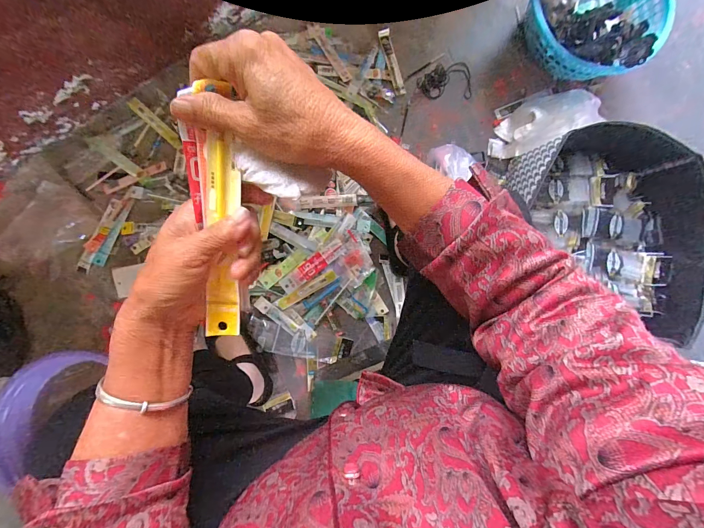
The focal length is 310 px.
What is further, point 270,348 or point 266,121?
point 270,348

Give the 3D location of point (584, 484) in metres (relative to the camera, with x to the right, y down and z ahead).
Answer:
(0.106, 0.101, 0.141)

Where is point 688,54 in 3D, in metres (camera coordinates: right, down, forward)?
(0.930, -0.577, 0.851)

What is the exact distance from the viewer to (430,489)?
0.167 metres

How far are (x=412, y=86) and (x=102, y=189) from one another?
30.97 inches

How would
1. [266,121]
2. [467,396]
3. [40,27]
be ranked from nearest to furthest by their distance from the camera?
[266,121] < [467,396] < [40,27]

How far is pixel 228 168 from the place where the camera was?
0.746 ft

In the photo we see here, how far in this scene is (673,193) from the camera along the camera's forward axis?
2.133ft

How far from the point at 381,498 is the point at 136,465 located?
6.76 inches

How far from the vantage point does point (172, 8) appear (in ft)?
2.090

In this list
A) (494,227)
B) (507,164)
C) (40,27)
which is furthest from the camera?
(507,164)

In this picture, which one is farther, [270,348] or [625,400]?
[270,348]

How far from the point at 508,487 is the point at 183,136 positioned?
28.2 cm

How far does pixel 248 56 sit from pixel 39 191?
0.850 m

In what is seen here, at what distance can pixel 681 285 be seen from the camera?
0.626m

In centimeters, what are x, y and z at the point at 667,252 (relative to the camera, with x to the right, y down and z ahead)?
(67.5, -2.4, 66.0)

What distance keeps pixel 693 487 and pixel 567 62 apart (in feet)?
2.972

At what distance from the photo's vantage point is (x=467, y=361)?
307 millimetres

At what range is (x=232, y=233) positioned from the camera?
8.83 inches

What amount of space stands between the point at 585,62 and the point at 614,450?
2.932ft

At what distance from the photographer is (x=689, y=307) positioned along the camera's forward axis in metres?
0.608

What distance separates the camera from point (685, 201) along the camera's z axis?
2.085 ft

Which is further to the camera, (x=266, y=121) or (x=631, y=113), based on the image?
(x=631, y=113)
